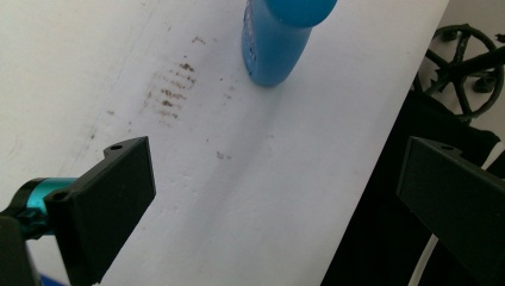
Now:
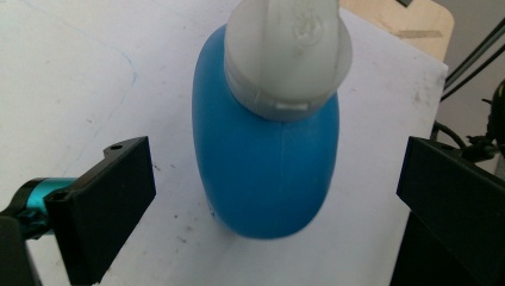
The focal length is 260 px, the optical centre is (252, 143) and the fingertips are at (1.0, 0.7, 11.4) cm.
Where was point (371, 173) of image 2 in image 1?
[384, 44]
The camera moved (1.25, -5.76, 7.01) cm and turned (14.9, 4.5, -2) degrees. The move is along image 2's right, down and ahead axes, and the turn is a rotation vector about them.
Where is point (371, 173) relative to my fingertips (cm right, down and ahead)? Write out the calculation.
Match in image 1: (384, 44)
Lens distortion: small
Without the rotation = (384, 44) rotated by (-14.9, -4.5, 2) degrees = (354, 122)
Parallax in y = 122 − 173 = -51 px
Pixels from centre = 122 − 143 = -21 px
Depth = (focal length × move down − pixels from centre × move ahead) / parallax = (260 × (-5.76) − (-21) × 7.01) / (-51) = (-1497.6 − (-147.21)) / (-51) = -1350.39 / (-51) = 26.5 cm
Right of the camera = (x − centre x) × depth / focal length = (371 − 252) × 26.5 / 260 = 12.1 cm
Down from the camera = (y − centre y) × depth / focal length = (173 − 143) × 26.5 / 260 = 3.1 cm
From the fingertips = (right, down, depth) − fingertips = (12.1, 3.1, 26.5) − (1.0, 0.7, 11.4) = (11.1, 2.4, 15.1) cm
Between the fingers? no
